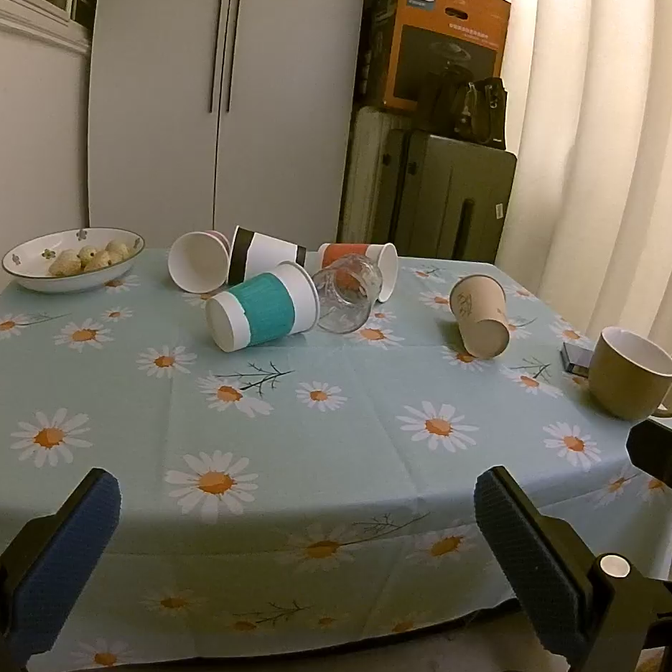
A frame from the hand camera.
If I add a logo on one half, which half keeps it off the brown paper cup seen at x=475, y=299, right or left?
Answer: left
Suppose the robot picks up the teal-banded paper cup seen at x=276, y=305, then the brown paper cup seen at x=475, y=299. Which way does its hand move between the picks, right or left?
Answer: right
